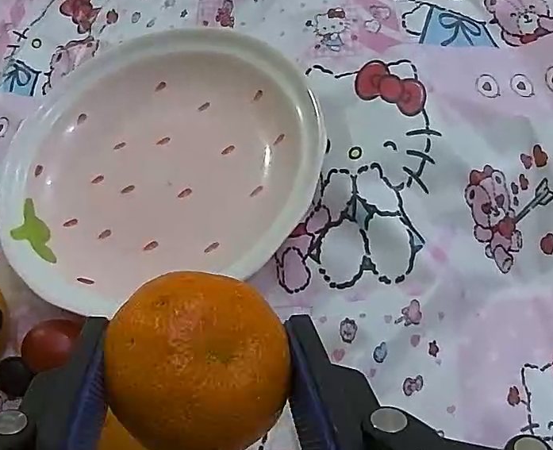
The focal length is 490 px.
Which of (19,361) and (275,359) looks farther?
(19,361)

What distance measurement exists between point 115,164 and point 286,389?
23.3 centimetres

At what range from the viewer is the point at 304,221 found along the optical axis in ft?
0.82

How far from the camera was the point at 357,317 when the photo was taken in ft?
0.70

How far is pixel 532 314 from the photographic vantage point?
8.29 inches

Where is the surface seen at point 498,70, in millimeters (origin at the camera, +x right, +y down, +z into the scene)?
(134, -88, 258)

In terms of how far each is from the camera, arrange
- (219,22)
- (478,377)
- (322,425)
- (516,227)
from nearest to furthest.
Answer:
1. (322,425)
2. (478,377)
3. (516,227)
4. (219,22)

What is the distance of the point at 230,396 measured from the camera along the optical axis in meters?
0.09

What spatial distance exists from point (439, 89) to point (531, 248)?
0.10 meters

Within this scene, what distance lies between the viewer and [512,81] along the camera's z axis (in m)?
0.25

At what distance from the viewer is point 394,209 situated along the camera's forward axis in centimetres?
23.6

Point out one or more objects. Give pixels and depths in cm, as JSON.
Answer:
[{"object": "darker orange", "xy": [197, 363], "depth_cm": 9.1}]

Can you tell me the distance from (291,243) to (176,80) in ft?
0.47

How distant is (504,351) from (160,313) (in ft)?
0.56

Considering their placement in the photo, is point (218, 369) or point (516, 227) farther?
point (516, 227)

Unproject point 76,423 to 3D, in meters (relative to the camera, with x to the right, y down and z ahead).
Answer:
(-0.032, 0.034, 0.072)

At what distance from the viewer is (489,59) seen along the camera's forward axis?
0.26m

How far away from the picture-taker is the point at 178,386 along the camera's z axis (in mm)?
89
